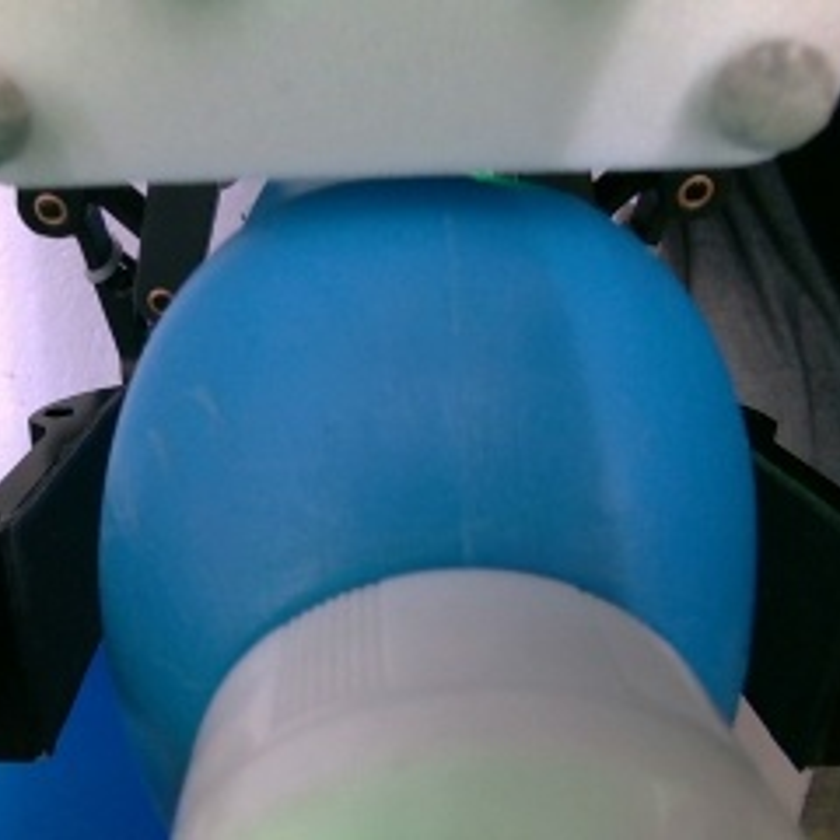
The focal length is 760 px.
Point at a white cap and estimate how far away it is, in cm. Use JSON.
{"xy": [463, 708], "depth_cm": 4.7}
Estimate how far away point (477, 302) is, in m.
0.067
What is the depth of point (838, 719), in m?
0.074
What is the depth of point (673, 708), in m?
0.049
